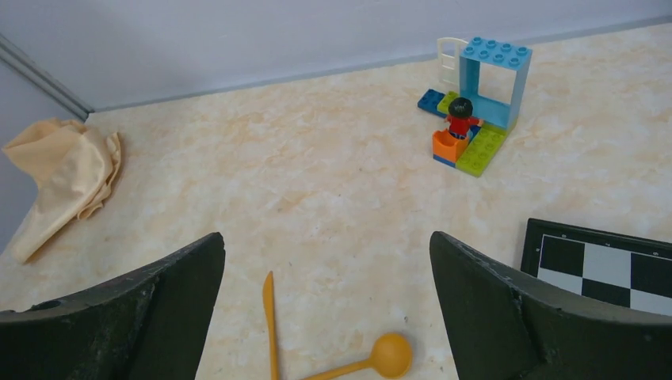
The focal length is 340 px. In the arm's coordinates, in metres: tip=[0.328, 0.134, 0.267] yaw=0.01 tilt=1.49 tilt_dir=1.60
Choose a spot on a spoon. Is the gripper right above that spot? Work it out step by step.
Spoon: at (391, 358)
Going straight down, the gripper lands at: (403, 345)
Offset right in the image ~ -0.013 m
Offset up in the image ~ -0.011 m
Image right, in the arm's axes = (cos(yaw), sin(yaw)) = (cos(0.01), sin(0.01)) = (1.000, 0.010)
Image up, in the arm's axes = (-sin(yaw), cos(yaw)) = (-0.010, 1.000)
Move = offset right * image right + offset up * image up = -0.013 * (1.000, 0.010) + (-0.011) * (-0.010, 1.000) = (-0.013, -0.011) m
New position = tip + move = (0.328, 0.134) + (-0.013, -0.011) = (0.315, 0.123) m
Distance to move = sqrt((-0.013)**2 + (-0.011)**2) = 0.017 m
Lined up (within 0.02 m)? 0.017 < 0.02, so yes
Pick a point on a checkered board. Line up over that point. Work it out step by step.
Checkered board: at (612, 267)
Going straight down, the gripper lands at: (403, 345)
Offset right in the image ~ 0.199 m
Offset up in the image ~ 0.053 m
Image right, in the arm's axes = (cos(yaw), sin(yaw)) = (cos(0.01), sin(0.01)) = (1.000, 0.010)
Image up, in the arm's axes = (-sin(yaw), cos(yaw)) = (-0.010, 1.000)
Move = offset right * image right + offset up * image up = 0.199 * (1.000, 0.010) + 0.053 * (-0.010, 1.000) = (0.198, 0.055) m
New position = tip + move = (0.328, 0.134) + (0.198, 0.055) = (0.526, 0.189) m
Distance to move = sqrt(0.198**2 + 0.055**2) = 0.205 m
Already lined up (within 0.02 m)? 0.205 >= 0.02, so no
